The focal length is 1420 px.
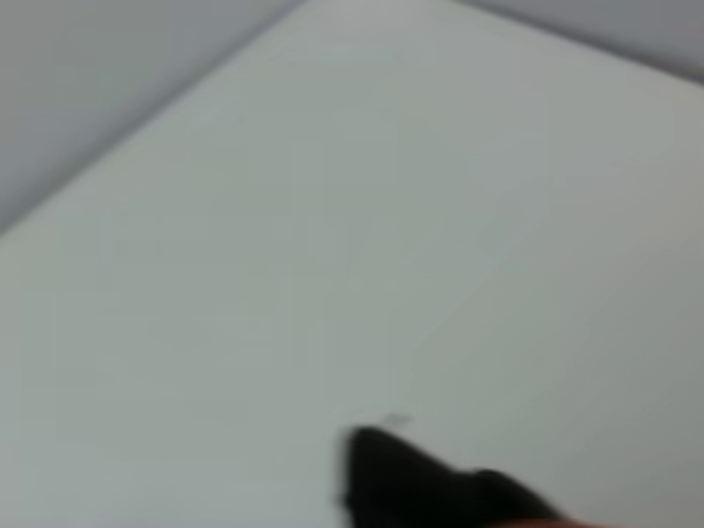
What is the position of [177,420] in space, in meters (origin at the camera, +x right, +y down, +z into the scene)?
(-0.069, 0.062, 0.558)

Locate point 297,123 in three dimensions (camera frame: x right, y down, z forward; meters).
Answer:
(-0.026, -0.067, 0.682)

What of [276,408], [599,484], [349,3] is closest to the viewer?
[599,484]

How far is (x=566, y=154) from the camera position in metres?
0.590

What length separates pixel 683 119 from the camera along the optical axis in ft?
1.896

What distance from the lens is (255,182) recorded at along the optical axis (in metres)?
0.658

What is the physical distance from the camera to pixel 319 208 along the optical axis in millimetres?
627

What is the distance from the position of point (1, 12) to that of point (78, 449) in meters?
0.263

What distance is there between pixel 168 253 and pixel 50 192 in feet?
0.522

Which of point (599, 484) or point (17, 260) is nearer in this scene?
point (599, 484)

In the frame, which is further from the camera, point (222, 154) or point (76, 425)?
point (222, 154)

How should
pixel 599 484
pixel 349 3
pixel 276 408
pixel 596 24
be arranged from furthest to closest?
pixel 349 3, pixel 596 24, pixel 276 408, pixel 599 484

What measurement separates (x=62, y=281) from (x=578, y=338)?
0.854 feet

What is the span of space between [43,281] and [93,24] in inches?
6.54

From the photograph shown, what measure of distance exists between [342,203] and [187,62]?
22.3 centimetres

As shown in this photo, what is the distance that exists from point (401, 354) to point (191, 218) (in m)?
0.159

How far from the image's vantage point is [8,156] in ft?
2.476

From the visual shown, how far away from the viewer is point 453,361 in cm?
52.6

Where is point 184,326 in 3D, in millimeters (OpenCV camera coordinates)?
(-71, 26, 599)

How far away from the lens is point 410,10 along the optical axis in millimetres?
718

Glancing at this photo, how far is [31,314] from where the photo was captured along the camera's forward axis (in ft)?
2.119

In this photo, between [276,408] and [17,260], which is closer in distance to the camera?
[276,408]

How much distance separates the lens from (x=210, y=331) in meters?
0.591
